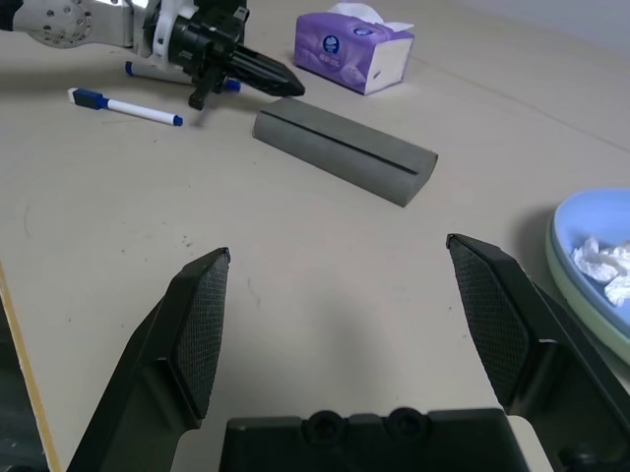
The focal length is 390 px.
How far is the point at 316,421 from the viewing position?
63 mm

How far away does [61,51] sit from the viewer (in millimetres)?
465

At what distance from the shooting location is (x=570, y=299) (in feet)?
0.77

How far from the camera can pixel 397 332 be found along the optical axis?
8.55 inches

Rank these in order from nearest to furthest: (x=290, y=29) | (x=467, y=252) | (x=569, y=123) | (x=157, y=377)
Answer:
(x=157, y=377) → (x=467, y=252) → (x=569, y=123) → (x=290, y=29)

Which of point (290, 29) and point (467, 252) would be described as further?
point (290, 29)

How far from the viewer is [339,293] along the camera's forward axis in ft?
0.77

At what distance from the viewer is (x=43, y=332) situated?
0.19 meters

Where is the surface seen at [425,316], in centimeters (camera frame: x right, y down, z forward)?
(6.9, 4.8, 22.9)

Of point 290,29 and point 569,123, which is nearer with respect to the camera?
point 569,123

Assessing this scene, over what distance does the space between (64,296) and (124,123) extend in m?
0.20

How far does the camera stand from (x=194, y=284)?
0.10 m

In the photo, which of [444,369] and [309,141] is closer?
[444,369]

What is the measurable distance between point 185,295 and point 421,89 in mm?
507

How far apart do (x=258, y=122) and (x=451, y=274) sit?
21.0 cm

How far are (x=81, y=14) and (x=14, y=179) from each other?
0.15 metres

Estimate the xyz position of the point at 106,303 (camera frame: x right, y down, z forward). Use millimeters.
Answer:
(-109, 37, 208)

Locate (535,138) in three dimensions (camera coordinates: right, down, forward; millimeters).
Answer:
(261, -112, 445)

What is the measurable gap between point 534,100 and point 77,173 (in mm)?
568

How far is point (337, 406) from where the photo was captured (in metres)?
0.18

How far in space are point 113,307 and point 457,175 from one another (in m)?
0.30

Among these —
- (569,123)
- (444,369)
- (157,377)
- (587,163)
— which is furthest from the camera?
(569,123)

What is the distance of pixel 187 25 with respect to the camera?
1.078ft
